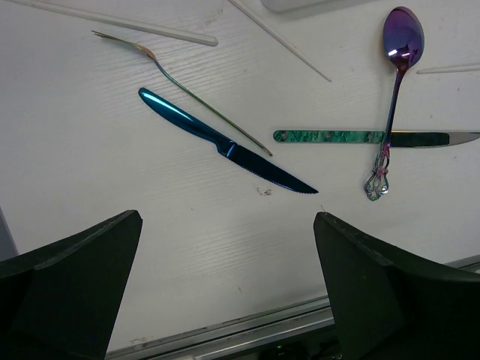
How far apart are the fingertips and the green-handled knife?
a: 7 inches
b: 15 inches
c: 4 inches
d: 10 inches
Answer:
d
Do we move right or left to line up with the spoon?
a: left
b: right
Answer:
b
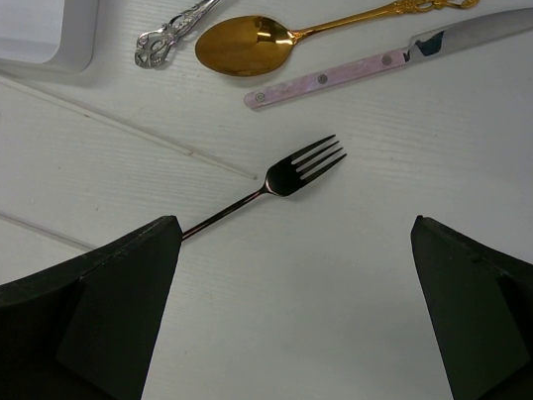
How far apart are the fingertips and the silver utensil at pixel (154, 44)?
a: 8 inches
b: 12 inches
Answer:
a
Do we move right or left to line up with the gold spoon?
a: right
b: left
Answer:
b
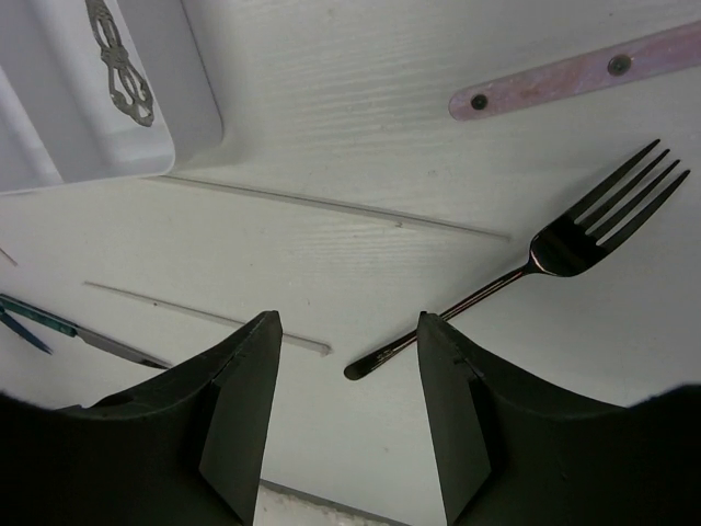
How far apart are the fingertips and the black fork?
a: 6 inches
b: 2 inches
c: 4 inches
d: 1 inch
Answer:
c
